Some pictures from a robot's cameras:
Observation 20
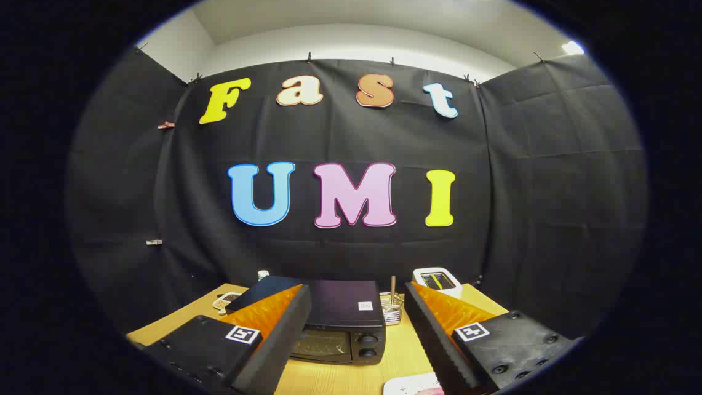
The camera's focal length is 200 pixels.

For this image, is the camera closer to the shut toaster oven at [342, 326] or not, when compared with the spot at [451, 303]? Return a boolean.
false
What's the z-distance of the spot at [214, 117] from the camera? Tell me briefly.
Roughly 0.807 m.
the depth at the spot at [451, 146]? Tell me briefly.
Roughly 0.945 m.
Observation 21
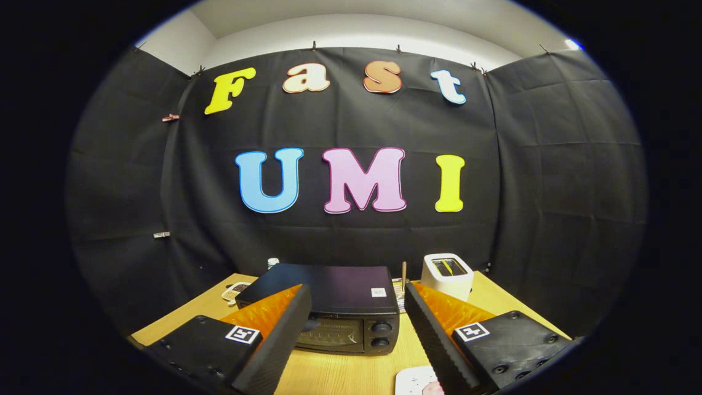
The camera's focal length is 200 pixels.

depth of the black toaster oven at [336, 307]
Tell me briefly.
It's about 0.307 m away.
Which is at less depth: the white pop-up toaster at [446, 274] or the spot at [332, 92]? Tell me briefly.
The white pop-up toaster at [446, 274] is the nearer one.
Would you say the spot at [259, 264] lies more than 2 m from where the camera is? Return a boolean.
false
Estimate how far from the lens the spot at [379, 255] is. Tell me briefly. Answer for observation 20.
Looks like 0.873 m.
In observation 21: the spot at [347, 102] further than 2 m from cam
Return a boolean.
false
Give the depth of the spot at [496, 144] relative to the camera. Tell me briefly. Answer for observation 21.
It's roughly 0.910 m from the lens.
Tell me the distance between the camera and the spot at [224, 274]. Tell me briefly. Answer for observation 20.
0.780 m from the camera.
